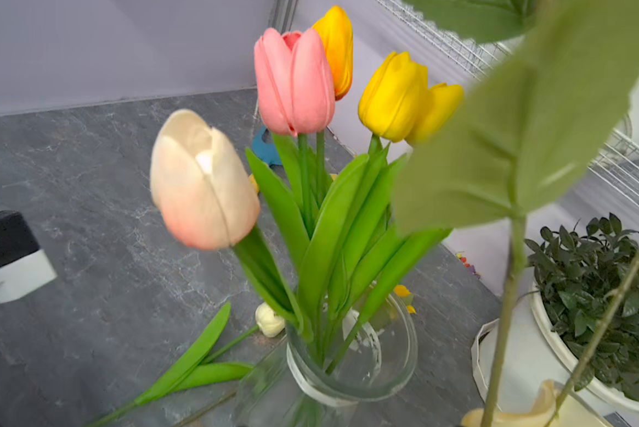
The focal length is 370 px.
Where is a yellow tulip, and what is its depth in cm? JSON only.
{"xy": [392, 97], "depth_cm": 20.7}
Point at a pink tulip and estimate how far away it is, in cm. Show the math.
Location: (294, 82)
Edge pixels: (257, 84), (332, 77)
Span in pixels = sqrt((332 - 257)^2 + (84 - 77)^2) = 75 px
Physical span ≈ 3.3 cm
Depth = focal length * physical span / span in pixels = 370 * 3.3 / 75 = 16.3 cm
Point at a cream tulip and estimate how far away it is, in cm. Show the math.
Location: (202, 182)
Edge pixels: (155, 205), (240, 158)
Span in pixels = sqrt((240 - 155)^2 + (205 - 158)^2) = 97 px
Physical span ≈ 3.3 cm
Depth = focal length * physical span / span in pixels = 370 * 3.3 / 97 = 12.6 cm
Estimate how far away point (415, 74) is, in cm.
20.7
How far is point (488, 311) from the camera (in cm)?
58.6
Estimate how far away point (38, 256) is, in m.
0.233
